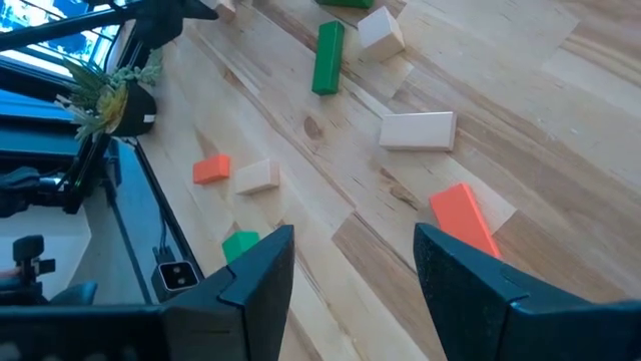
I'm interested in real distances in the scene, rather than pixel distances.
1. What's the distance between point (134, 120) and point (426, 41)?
~488 millimeters
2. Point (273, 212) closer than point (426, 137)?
No
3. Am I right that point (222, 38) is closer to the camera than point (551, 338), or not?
No
